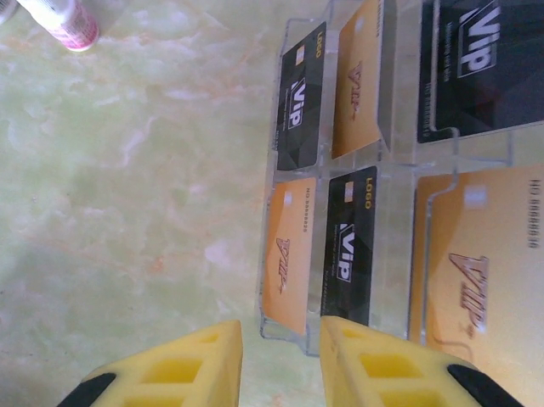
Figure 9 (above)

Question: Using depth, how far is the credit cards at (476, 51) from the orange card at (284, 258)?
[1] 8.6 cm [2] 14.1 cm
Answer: 2

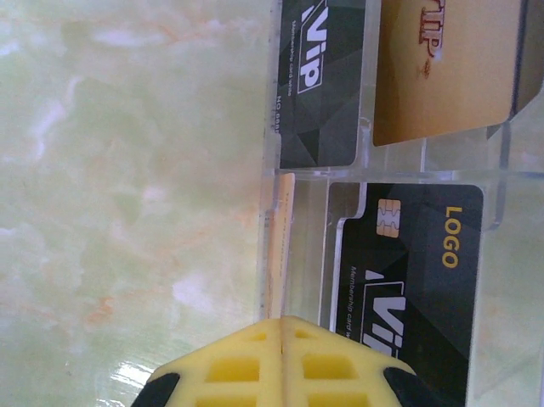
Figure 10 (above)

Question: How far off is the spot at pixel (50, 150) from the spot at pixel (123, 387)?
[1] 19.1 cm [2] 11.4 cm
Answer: 2

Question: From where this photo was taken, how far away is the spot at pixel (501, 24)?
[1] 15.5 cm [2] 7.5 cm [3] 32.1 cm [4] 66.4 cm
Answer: 2

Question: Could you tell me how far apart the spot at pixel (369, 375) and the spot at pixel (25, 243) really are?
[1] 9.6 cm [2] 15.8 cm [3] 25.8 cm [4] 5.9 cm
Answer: 2

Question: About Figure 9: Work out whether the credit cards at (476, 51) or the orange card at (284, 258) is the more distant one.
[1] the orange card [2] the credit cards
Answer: 1

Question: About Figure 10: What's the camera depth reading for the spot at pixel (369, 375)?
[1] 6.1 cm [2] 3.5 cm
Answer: 1

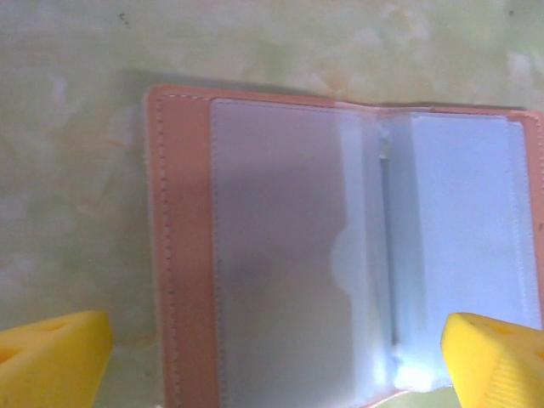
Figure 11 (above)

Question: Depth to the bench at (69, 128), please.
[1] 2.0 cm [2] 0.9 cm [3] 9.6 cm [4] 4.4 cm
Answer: 3

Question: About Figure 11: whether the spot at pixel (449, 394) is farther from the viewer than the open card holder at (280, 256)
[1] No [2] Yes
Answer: 2

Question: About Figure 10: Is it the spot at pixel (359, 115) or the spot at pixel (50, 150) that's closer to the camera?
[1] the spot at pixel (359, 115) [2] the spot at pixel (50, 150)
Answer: 1

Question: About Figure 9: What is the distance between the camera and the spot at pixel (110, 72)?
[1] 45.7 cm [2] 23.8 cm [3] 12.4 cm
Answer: 2

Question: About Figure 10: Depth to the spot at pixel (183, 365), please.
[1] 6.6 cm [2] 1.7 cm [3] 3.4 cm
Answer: 1

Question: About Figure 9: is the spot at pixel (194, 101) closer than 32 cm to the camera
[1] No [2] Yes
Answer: 2

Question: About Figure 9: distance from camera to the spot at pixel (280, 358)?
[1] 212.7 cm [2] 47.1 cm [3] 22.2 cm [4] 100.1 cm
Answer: 3

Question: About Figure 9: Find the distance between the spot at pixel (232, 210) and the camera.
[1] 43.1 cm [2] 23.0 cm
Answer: 2

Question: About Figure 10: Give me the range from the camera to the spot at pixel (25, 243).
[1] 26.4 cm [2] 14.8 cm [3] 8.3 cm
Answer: 2

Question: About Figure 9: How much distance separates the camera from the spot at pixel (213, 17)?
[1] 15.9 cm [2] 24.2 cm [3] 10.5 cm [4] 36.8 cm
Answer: 2

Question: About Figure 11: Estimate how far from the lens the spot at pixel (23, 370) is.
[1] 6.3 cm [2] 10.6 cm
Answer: 1

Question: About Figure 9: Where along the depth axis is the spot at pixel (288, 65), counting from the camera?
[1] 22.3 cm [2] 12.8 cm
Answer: 1

